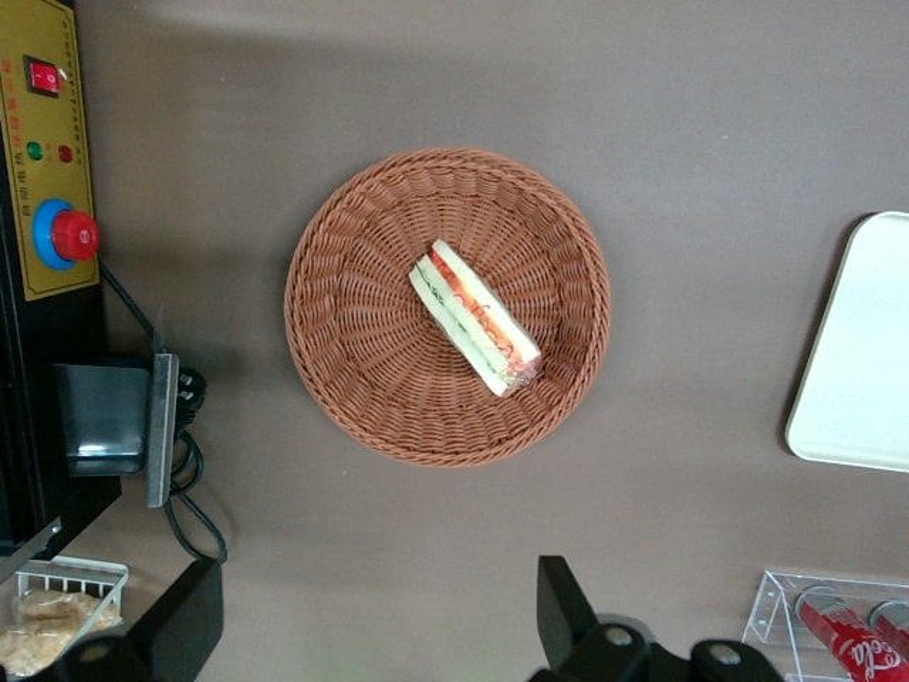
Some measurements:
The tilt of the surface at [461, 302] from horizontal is 42 degrees.
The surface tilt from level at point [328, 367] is 60 degrees.
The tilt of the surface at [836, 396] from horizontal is 1 degree.
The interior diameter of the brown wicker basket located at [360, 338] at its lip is 27.3 cm.
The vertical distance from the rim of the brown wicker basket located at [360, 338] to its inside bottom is 4.5 cm.
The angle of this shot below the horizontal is 76 degrees.
